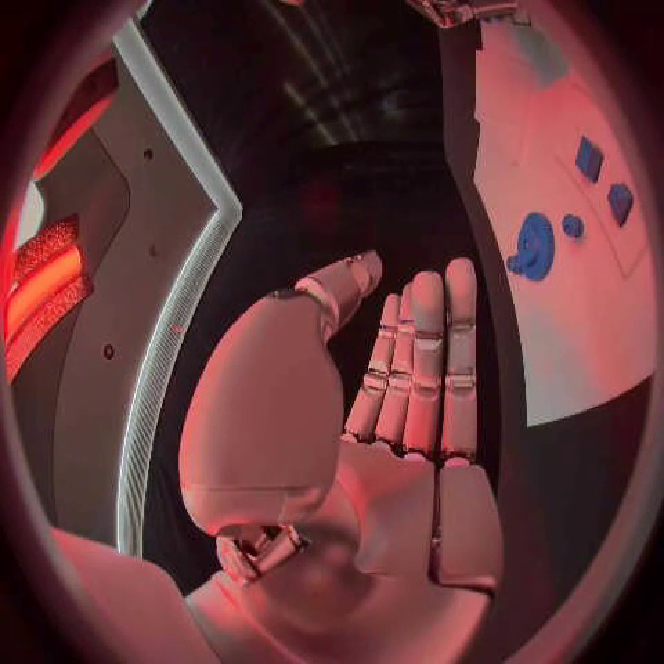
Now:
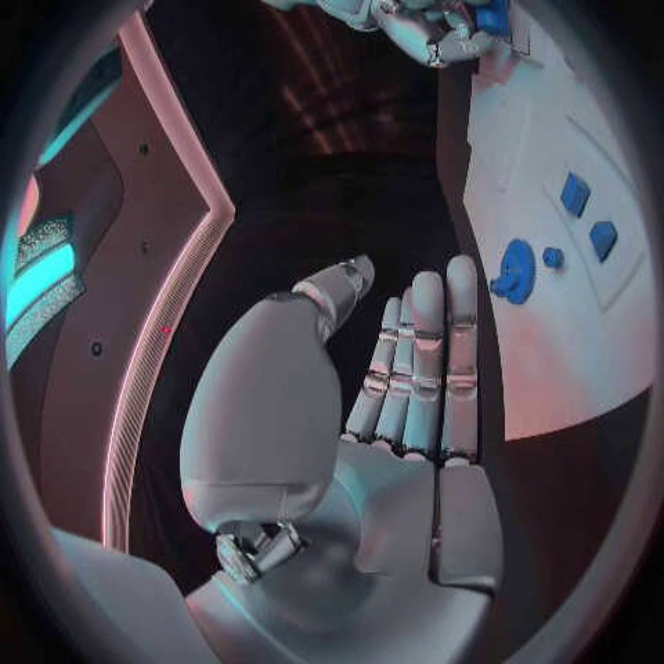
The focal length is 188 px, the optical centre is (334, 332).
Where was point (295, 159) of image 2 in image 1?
[300, 153]
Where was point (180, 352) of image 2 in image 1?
[192, 351]
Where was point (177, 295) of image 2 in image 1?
[187, 295]
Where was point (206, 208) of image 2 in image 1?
[213, 207]
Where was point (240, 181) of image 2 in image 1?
[245, 179]
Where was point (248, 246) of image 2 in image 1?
[256, 243]
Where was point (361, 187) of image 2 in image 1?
[368, 177]
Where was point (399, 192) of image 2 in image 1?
[407, 180]
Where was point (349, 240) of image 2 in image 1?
[358, 230]
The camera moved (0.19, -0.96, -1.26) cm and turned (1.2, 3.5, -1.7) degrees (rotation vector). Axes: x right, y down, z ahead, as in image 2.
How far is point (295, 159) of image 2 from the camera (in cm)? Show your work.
Same point in image 1: (300, 153)
Lens distortion: too large to triangulate
Estimated depth ≈ 100.5 cm
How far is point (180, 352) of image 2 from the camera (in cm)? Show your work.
Same point in image 1: (192, 351)
Lens distortion: too large to triangulate
Estimated depth ≈ 89.7 cm
